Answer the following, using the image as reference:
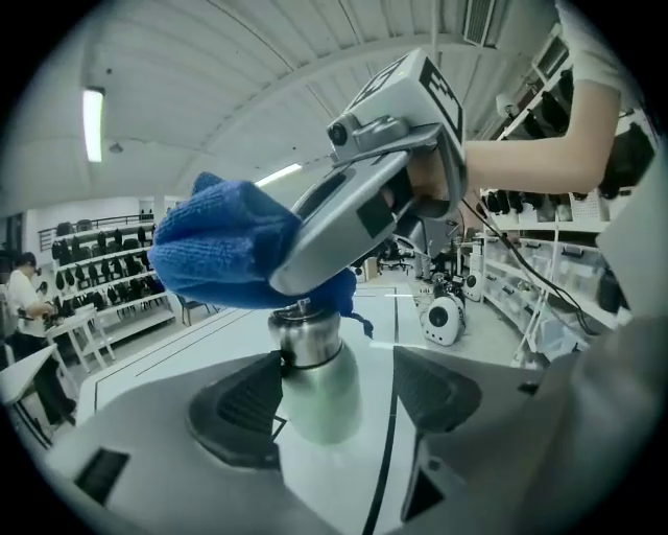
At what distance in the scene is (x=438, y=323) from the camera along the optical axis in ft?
3.82

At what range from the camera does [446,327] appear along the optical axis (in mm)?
1103

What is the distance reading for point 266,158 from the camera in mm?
2500

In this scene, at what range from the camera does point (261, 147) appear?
2.16 meters

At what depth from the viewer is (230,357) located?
0.774 ft

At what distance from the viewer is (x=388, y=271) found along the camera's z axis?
4.30 metres
